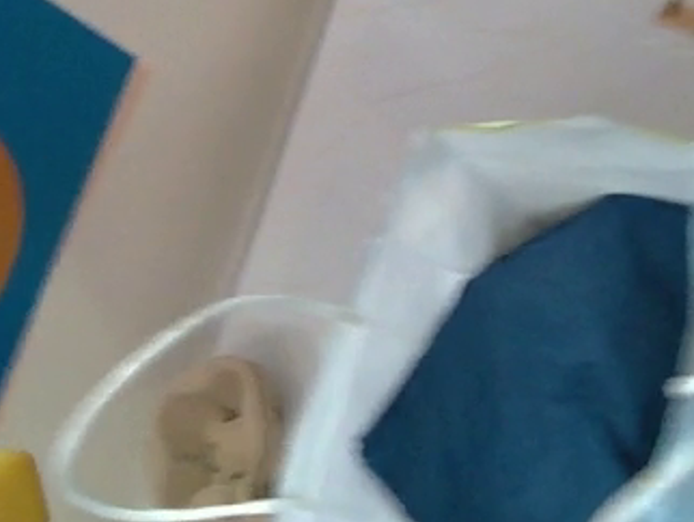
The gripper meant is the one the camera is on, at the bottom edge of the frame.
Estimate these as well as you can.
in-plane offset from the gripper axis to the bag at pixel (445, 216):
1cm right and 8cm down
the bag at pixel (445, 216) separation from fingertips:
24cm
